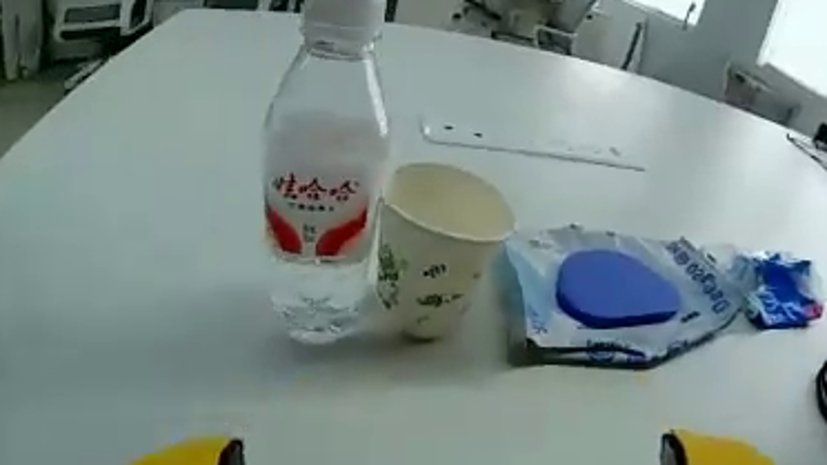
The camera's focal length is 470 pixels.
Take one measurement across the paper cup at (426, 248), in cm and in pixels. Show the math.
Real span: about 8.8 cm
Opposite edges: (392, 310), (469, 172)
Span in pixels = sqrt((469 - 392)^2 + (310 - 172)^2) = 158 px
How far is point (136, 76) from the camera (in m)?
0.490
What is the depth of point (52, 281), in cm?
21.8
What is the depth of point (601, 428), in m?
0.238
